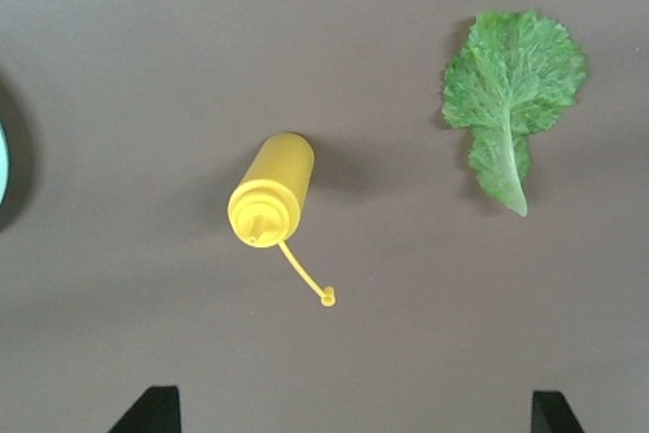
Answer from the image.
In the camera view, is neither 'the gripper is right of the yellow bottle at (268, 198)' nor 'the yellow bottle at (268, 198) is left of the gripper' false?
Yes.
In a mirrored, selfie-style preview of this shot, which way from the lettuce leaf at (515, 75) is the yellow bottle at (268, 198): left or right?
Right.
Is the lettuce leaf at (515, 75) closer to the right or left edge of the photo?
Right.
